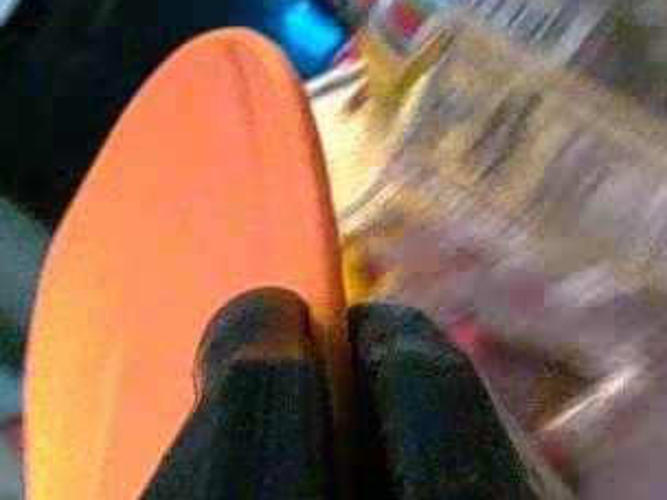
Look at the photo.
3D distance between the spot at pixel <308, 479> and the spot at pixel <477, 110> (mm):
304
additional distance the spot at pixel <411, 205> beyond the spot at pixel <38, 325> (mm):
107
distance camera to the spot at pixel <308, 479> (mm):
65
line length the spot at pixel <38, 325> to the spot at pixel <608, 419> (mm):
288
